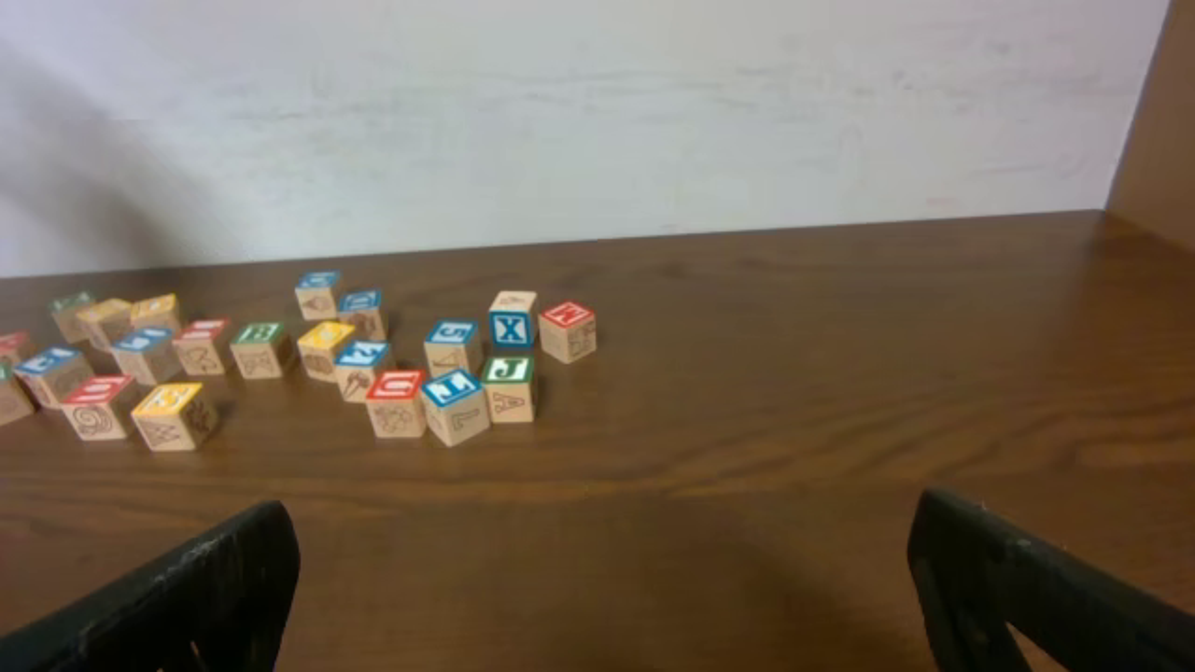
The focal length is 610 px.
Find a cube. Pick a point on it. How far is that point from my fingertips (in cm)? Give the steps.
Where the fingertips would meet: pixel (590, 555), depth ≈ 9.5 cm
Cube: pixel (176, 419), depth ≈ 35.9 cm
Forward = object depth - fingertip depth = 35.9 - 9.5 = 26.4 cm
Right of the fingertips ≈ -24.8 cm
Down from the fingertips ≈ 1.6 cm
Total distance = √(forward² + right² + down²) = √(26.4² + (-24.8)² + 1.6²) = 36.3 cm
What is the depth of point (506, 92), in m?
0.544
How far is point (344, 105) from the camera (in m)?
0.545
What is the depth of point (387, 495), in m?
0.333
